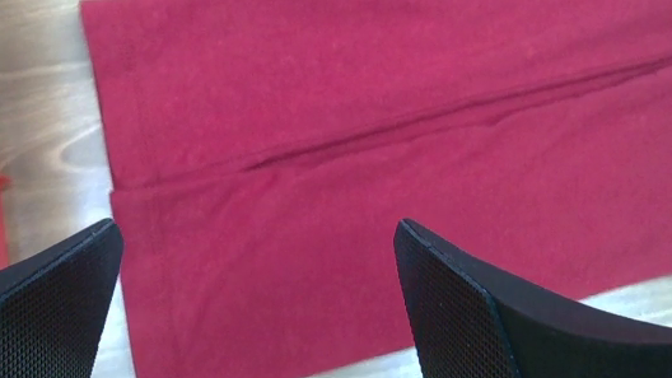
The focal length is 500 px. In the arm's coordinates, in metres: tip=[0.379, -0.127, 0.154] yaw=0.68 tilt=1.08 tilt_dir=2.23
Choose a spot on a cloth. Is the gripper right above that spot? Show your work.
Cloth: at (469, 77)
Going straight down, the gripper lands at: (255, 250)
Gap right in the image ≈ 0.125 m
Gap up in the image ≈ 0.101 m
Image right, in the arm's axes = (cos(yaw), sin(yaw)) = (cos(0.68), sin(0.68)) = (0.778, 0.629)
Image up, in the arm's axes = (-sin(yaw), cos(yaw)) = (-0.629, 0.778)
Move = gap right * image right + gap up * image up = 0.125 * (0.778, 0.629) + 0.101 * (-0.629, 0.778) = (0.034, 0.157) m
Target = tip + move = (0.379, -0.127) + (0.034, 0.157) = (0.413, 0.030) m
Length of the move = sqrt(0.034^2 + 0.157^2) = 0.161 m
Lined up (within 0.02 m)? 0.161 >= 0.02, so no
